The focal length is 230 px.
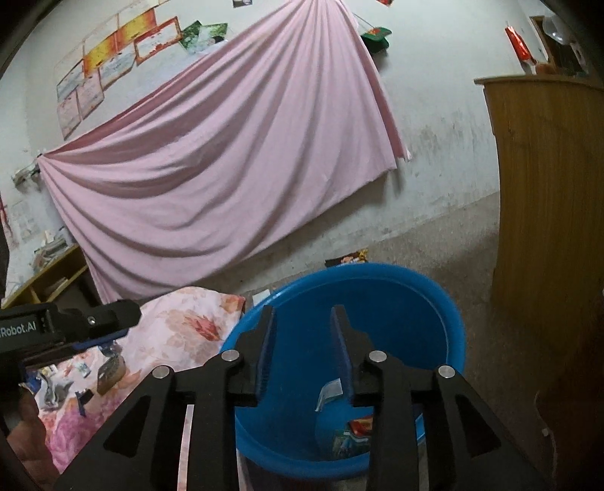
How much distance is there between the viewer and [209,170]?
92.2cm

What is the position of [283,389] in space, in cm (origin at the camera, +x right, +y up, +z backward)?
(-2.4, -20.3, -30.1)

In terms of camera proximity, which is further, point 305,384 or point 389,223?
point 389,223

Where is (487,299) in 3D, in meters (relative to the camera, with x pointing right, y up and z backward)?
(0.683, -0.172, -0.627)

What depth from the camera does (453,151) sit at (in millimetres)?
1052

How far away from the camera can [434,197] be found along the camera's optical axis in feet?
3.792

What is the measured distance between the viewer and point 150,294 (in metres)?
1.021

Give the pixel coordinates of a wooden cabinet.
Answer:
(548, 226)

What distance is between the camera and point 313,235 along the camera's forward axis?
1.156m

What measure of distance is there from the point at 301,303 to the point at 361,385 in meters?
0.255

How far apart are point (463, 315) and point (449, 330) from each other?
644mm

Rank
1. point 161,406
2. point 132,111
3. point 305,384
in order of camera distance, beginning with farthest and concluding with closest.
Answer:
point 132,111 → point 305,384 → point 161,406

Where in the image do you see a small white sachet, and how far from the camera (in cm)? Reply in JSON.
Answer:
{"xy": [330, 390], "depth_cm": 35.9}

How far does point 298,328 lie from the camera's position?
324 mm

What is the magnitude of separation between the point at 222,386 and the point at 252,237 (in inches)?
38.22

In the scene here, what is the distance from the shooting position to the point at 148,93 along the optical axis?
74.3 centimetres

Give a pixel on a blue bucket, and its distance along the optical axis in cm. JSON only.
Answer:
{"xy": [377, 268], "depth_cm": 28.8}

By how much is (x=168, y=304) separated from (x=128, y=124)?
1.005 metres

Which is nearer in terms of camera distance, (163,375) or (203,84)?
(163,375)

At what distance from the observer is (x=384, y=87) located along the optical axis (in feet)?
2.903
